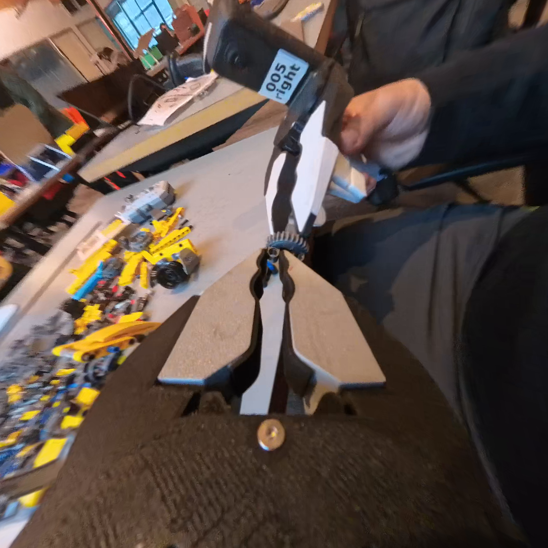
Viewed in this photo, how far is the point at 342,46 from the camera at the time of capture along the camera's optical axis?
0.780m

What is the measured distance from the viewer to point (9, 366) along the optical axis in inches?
13.53

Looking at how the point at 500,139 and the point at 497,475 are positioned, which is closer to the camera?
the point at 497,475

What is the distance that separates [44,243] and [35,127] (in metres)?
2.625

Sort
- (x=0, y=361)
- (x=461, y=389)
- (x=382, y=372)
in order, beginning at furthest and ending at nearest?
(x=0, y=361), (x=461, y=389), (x=382, y=372)

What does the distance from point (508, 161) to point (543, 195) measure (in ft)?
0.350

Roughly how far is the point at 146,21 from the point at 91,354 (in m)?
7.509

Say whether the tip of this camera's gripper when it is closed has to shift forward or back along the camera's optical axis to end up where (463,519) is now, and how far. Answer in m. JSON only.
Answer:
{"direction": "back", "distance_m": 0.113}

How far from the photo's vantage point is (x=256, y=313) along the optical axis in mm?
89

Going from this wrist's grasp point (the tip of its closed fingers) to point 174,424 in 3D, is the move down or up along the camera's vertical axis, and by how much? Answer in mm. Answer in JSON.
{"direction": "down", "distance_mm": 49}

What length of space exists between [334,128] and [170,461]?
7.05 inches

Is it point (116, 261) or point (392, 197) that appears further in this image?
point (116, 261)

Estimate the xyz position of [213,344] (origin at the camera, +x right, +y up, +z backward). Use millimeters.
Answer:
(-19, -23, -74)

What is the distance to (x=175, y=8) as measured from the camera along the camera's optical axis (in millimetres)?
4839

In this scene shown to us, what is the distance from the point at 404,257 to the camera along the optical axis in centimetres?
27.9

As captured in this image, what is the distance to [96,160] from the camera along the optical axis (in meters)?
0.690

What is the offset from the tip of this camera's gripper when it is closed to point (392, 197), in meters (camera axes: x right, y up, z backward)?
(0.127, 0.067, -0.094)

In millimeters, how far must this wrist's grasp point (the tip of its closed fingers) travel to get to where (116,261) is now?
363

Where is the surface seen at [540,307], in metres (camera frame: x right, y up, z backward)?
(0.163, -0.021, -0.141)

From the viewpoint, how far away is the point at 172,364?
6.8 cm

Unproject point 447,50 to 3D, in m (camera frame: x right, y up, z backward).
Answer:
(0.426, 0.548, -0.563)

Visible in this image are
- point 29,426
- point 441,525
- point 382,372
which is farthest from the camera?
point 29,426

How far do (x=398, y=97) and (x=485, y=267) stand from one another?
180 millimetres

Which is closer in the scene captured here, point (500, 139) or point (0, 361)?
point (500, 139)

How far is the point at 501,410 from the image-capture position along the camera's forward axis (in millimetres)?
152

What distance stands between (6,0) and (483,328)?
8611mm

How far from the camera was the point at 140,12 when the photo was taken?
4.743 meters
